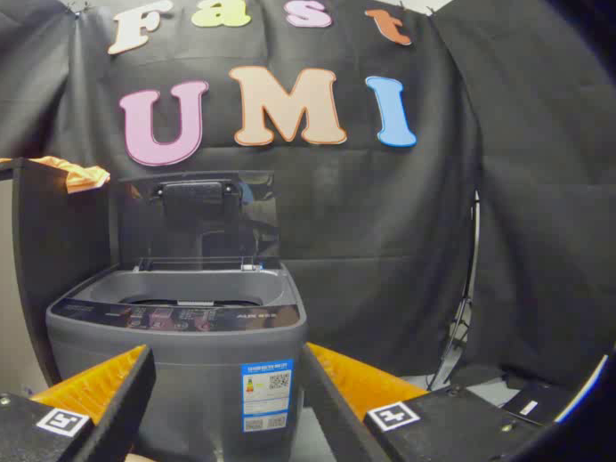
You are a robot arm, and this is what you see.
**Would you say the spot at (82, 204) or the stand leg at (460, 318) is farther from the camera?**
the stand leg at (460, 318)

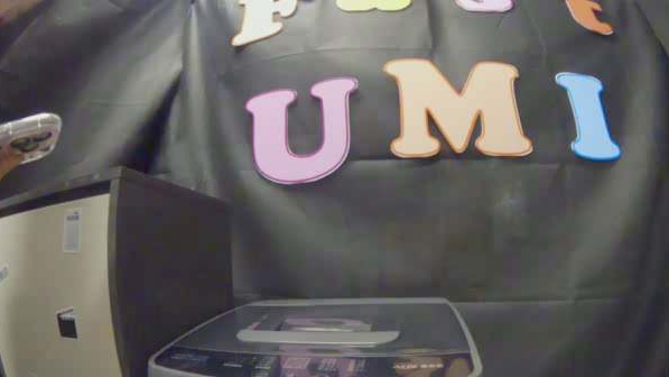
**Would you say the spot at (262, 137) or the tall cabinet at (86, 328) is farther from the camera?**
the spot at (262, 137)

